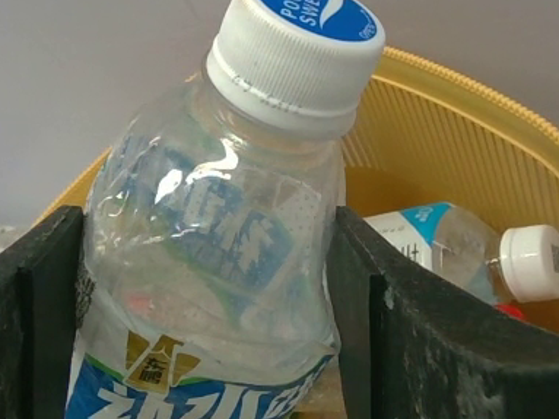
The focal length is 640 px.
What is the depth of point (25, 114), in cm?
58.2
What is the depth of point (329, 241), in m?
0.136
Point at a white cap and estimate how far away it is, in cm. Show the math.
Location: (295, 51)
Edges: (222, 23), (367, 83)
Apparent size = √((367 - 222)² + (83 - 23)²) = 157 px
True size ≈ 3.2 cm
Depth = focal length × true size / apparent size = 640 × 3.2 / 157 = 13.0 cm
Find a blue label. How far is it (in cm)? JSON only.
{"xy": [313, 5], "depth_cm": 13.0}
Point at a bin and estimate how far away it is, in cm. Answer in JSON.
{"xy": [445, 143], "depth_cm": 29.2}
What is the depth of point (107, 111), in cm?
51.9
